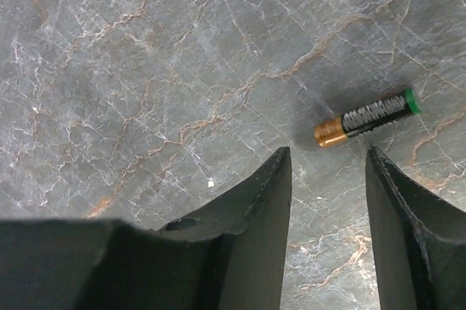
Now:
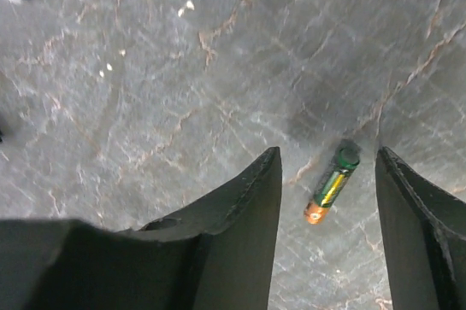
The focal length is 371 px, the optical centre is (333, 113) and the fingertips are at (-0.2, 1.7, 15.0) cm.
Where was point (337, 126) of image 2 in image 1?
out of view
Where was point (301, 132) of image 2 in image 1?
[310, 6]
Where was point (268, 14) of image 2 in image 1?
out of view
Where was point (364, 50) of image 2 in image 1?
out of view
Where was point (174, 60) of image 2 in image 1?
out of view
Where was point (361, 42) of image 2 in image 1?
out of view
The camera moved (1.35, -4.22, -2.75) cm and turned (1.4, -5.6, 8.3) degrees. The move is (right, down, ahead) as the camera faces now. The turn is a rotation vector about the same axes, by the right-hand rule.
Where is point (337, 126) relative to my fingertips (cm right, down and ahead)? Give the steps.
Match in image 1: out of view, so can't triangulate
Depth ~ 15.2 cm
Right of the camera = (x - centre x) * depth / focal length = (337 - 333) * 15.2 / 371 = 0.2 cm
Down from the camera = (y - centre y) * depth / focal length = (126 - 113) * 15.2 / 371 = 0.5 cm
From the fingertips = (right, down, depth) - fingertips = (0.2, 0.5, 15.2) - (-0.2, 1.7, 15.0) = (0.4, -1.2, 0.2) cm
Between the fingers? maybe
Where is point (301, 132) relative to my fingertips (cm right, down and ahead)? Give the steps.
Match in image 1: (310, 6)
Lens distortion: small
Without the rotation = (310, 6) rotated by (-1.4, 5.6, -8.3) degrees = (332, 18)
Parallax in y = 18 - 132 = -114 px
Pixels from centre = 18 - 113 = -95 px
Depth = (focal length * move down - pixels from centre * move ahead) / parallax = (371 * (-4.22) - (-95) * (-2.75)) / (-114) = (-1565.62 - 261.25) / (-114) = -1826.87 / (-114) = 16.0 cm
Right of the camera = (x - centre x) * depth / focal length = (301 - 333) * 16.0 / 371 = -1.4 cm
Down from the camera = (y - centre y) * depth / focal length = (132 - 113) * 16.0 / 371 = 0.8 cm
From the fingertips = (right, down, depth) - fingertips = (-1.4, 0.8, 16.0) - (-0.2, 1.7, 15.0) = (-1.2, -0.9, 1.0) cm
Between the fingers? maybe
